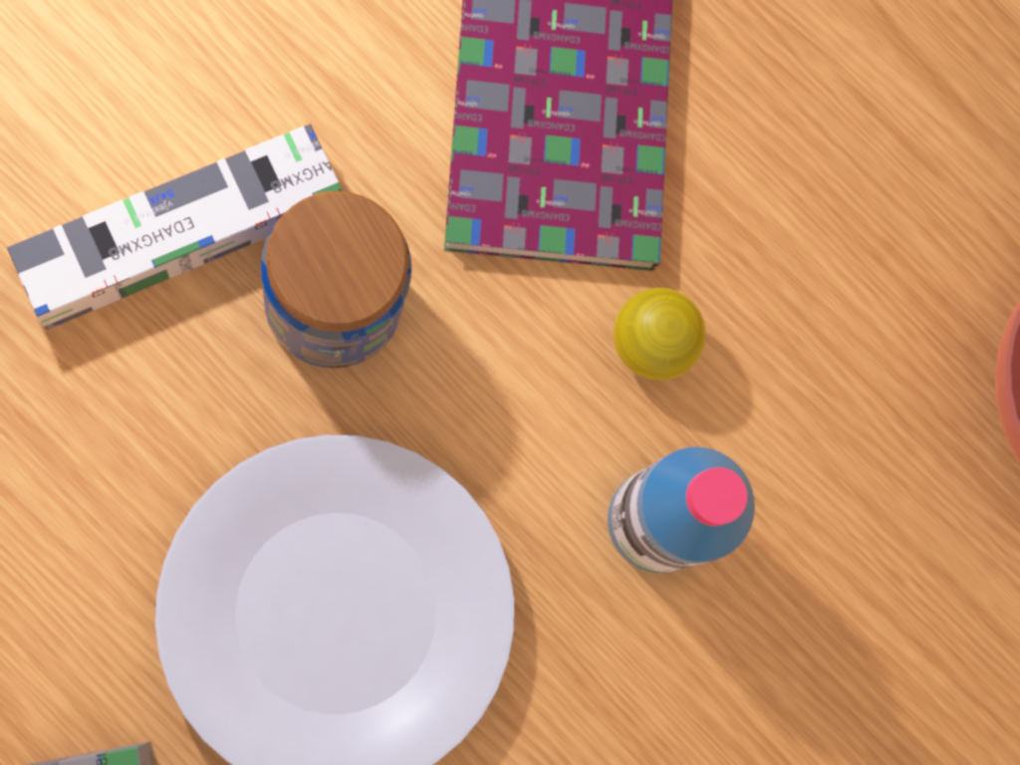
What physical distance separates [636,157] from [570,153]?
4.2 cm

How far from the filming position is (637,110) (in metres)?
1.003

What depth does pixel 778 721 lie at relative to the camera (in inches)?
38.01

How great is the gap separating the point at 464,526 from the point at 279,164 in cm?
24.4

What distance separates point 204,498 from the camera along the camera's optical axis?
92.1cm

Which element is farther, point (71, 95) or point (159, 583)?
point (71, 95)

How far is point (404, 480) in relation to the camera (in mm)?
945

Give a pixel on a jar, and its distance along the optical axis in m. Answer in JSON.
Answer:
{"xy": [335, 279], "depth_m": 0.867}

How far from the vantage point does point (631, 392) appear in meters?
0.990

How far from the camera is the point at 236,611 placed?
3.054 feet

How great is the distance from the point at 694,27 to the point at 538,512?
0.338 metres

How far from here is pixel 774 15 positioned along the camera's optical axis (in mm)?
1049

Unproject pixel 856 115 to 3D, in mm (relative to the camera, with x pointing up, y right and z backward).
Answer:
(177, 229, -1044)

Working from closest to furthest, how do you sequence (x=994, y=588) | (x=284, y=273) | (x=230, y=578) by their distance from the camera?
(x=284, y=273), (x=230, y=578), (x=994, y=588)

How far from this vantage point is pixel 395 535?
951 mm

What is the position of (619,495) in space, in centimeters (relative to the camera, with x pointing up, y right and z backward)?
(-6.8, 6.6, -95.2)

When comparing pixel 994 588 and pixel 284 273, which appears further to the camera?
pixel 994 588

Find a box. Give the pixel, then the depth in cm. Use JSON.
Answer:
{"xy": [169, 227], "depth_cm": 93.3}

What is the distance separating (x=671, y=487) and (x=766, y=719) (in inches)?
7.62
